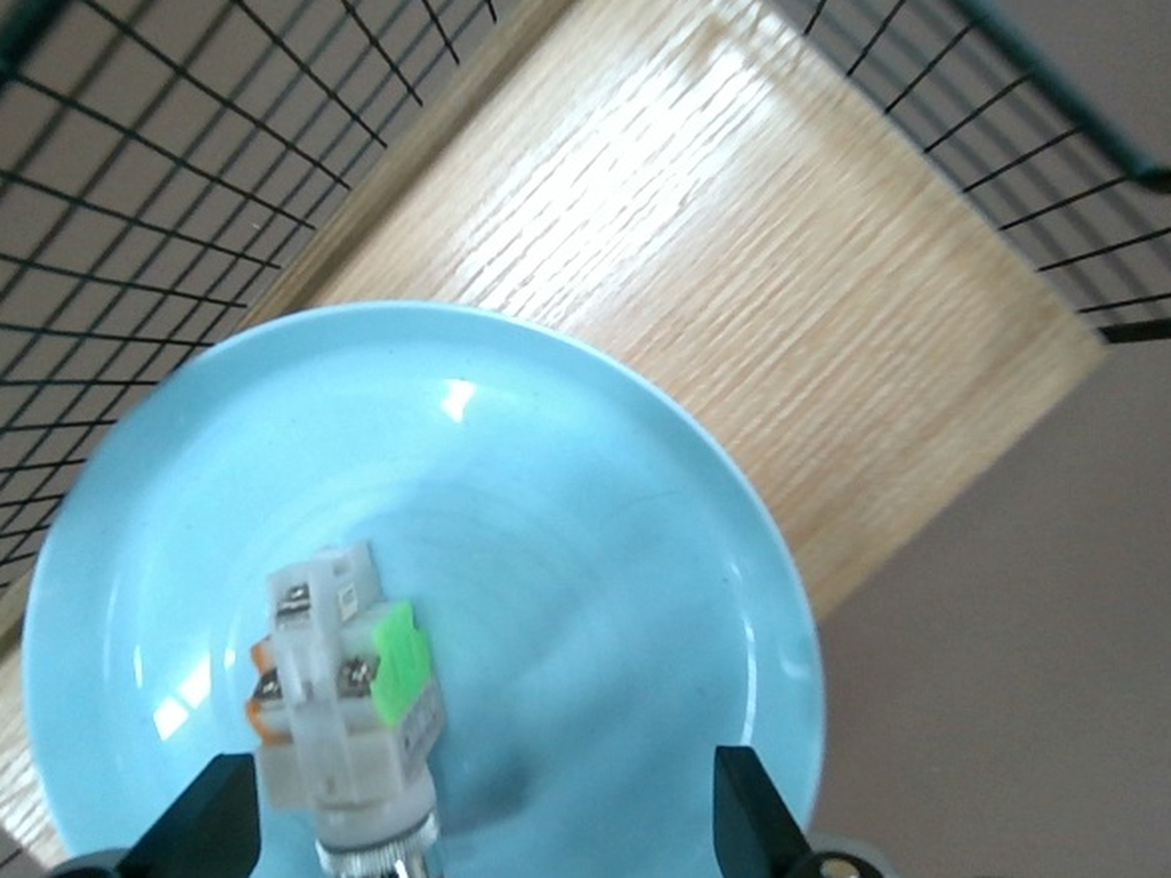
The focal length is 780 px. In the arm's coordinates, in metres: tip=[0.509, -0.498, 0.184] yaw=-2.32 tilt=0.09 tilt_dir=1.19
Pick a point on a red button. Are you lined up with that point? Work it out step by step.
Red button: at (356, 737)
Spot straight below the gripper: (504, 722)
Error right in the image ≈ -0.029 m
Error up in the image ≈ 0.006 m
Image right, in the arm's axes = (cos(yaw), sin(yaw)) = (cos(-2.32), sin(-2.32)) = (-0.681, -0.732)
Image up, in the arm's axes = (-sin(yaw), cos(yaw)) = (0.732, -0.681)
Move = error right × image right + error up × image up = -0.029 × (-0.681, -0.732) + 0.006 × (0.732, -0.681) = (0.024, 0.017) m
New position = tip + move = (0.509, -0.498) + (0.024, 0.017) = (0.533, -0.481) m
Distance to move = √(0.024² + 0.017²) = 0.029 m
Lined up (within 0.02 m)? 0.029 ≥ 0.02, so no
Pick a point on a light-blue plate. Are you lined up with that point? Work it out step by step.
Light-blue plate: at (573, 527)
Spot straight below the gripper: (504, 722)
Error right in the image ≈ 0.017 m
Error up in the image ≈ 0.047 m
Image right, in the arm's axes = (cos(yaw), sin(yaw)) = (cos(-2.32), sin(-2.32)) = (-0.681, -0.732)
Image up, in the arm's axes = (-sin(yaw), cos(yaw)) = (0.732, -0.681)
Move = error right × image right + error up × image up = 0.017 × (-0.681, -0.732) + 0.047 × (0.732, -0.681) = (0.023, -0.044) m
New position = tip + move = (0.509, -0.498) + (0.023, -0.044) = (0.532, -0.542) m
Distance to move = √(0.023² + (-0.044)²) = 0.050 m
Lined up (within 0.02 m)? 0.050 ≥ 0.02, so no
